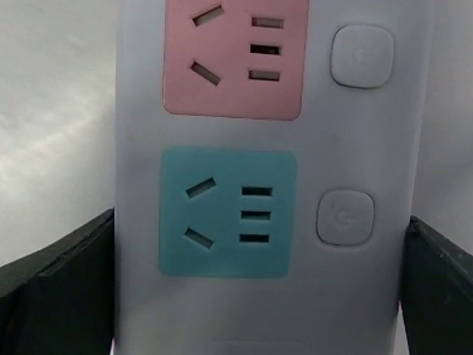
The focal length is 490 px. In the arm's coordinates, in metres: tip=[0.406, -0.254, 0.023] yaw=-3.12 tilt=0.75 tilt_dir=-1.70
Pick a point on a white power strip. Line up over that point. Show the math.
White power strip: at (389, 151)
Where the gripper would land: (266, 225)
Gap right in the image ≈ 0.027 m
Gap up in the image ≈ 0.025 m
Image right, in the arm's axes = (cos(yaw), sin(yaw)) = (cos(-3.12), sin(-3.12)) = (-1.000, -0.022)
Image up, in the arm's axes = (-sin(yaw), cos(yaw)) = (0.022, -1.000)
Move = gap right × image right + gap up × image up = 0.027 × (-1.000, -0.022) + 0.025 × (0.022, -1.000) = (-0.026, -0.026) m
Target = tip + move = (0.406, -0.254) + (-0.026, -0.026) = (0.380, -0.280) m
Length of the move = √((-0.026)² + (-0.026)²) = 0.037 m
Lined up before moving (within 0.02 m)? 0.037 ≥ 0.02, so no
